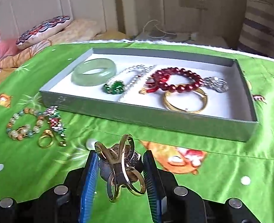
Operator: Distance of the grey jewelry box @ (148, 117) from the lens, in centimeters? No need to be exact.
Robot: Approximately 20 cm
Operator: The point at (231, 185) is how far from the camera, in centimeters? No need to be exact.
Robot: Approximately 15 cm
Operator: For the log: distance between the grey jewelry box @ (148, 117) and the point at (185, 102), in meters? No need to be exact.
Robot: Approximately 0.07 m
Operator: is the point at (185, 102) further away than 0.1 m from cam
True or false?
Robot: True
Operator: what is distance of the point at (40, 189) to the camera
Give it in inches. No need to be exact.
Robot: Approximately 6 in
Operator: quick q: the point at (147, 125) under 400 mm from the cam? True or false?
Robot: True
